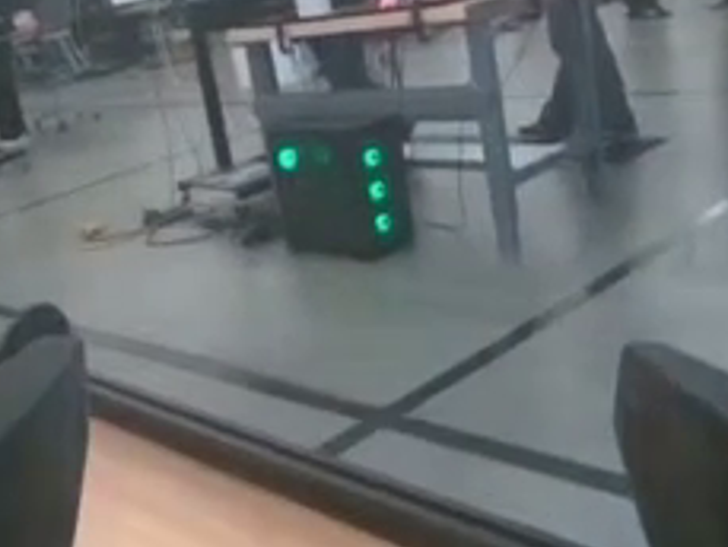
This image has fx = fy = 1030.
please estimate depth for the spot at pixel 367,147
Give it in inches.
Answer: Roughly 138.9 inches
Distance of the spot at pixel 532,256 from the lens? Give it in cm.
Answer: Roughly 342.2 centimetres
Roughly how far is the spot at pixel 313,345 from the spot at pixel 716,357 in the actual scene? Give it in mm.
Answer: Roughly 1116 millimetres
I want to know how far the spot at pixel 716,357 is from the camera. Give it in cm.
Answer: Roughly 246.3 centimetres
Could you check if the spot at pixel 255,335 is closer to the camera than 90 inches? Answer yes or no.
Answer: No
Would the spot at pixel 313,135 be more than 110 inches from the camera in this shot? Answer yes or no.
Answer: Yes
